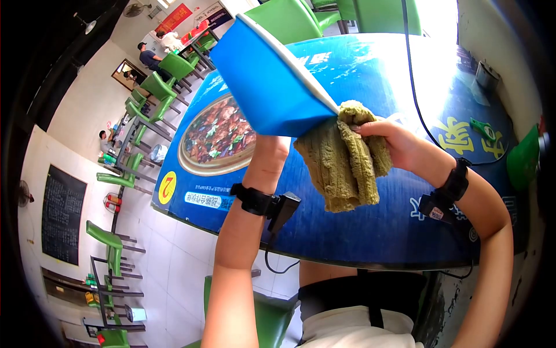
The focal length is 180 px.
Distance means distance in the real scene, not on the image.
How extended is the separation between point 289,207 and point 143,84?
302.7 centimetres

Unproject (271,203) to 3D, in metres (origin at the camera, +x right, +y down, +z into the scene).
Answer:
(-0.012, 0.040, 0.292)

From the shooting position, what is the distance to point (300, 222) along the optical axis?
12.38 inches

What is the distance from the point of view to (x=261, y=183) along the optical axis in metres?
0.271

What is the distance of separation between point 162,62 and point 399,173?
3092 millimetres

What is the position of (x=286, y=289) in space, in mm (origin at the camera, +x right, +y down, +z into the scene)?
(50, 722, 1003)

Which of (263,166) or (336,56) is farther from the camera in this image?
(336,56)

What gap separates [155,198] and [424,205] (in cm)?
79.1

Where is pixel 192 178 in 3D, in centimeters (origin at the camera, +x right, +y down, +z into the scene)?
(-26.2, 0.0, 49.6)

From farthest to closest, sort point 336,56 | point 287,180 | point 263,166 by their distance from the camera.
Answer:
point 336,56 > point 287,180 > point 263,166

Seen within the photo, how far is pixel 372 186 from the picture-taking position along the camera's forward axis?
18.8cm

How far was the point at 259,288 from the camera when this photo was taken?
3.437 feet

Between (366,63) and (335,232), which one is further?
(366,63)

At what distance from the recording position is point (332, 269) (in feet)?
1.444

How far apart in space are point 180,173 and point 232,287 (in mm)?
432

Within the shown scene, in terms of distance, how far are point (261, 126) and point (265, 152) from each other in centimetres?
9.6

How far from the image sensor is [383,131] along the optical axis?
183 mm

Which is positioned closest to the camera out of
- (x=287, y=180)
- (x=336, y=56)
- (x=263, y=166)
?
(x=263, y=166)

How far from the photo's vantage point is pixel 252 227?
28.0cm

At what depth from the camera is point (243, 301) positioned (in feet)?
0.779

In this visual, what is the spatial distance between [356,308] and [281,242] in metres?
0.275

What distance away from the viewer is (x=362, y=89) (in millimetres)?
357
